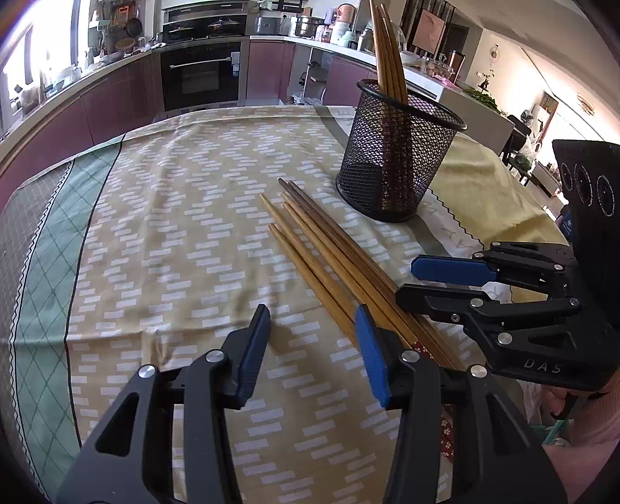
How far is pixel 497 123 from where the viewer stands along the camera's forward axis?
672mm

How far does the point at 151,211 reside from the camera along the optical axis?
6.26 inches

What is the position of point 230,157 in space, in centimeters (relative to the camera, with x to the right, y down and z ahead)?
(-8.1, -9.3, 21.7)

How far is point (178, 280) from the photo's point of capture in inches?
5.18

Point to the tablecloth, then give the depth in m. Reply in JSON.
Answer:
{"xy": [174, 232], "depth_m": 0.153}

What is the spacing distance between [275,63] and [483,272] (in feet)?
8.21

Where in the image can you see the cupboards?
(116, 100)

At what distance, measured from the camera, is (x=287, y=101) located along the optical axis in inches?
58.52

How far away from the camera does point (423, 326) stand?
0.14m

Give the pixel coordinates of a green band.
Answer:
(42, 248)

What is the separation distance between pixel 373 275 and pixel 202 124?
0.27 m

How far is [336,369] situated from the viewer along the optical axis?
117 millimetres

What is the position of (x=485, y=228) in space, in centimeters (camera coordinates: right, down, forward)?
(19.9, -2.6, 21.8)

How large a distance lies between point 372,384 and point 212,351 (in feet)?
0.20

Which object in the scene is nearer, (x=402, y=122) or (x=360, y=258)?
(x=402, y=122)

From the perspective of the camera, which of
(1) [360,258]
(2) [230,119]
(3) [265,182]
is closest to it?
(1) [360,258]

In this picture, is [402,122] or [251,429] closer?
[251,429]

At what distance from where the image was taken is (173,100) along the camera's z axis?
5.510ft

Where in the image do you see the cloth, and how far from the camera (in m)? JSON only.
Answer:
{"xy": [329, 267], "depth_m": 0.157}

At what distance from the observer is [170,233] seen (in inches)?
5.98

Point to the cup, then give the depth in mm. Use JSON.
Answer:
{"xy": [399, 155], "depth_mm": 151}

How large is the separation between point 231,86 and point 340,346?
250.0 centimetres
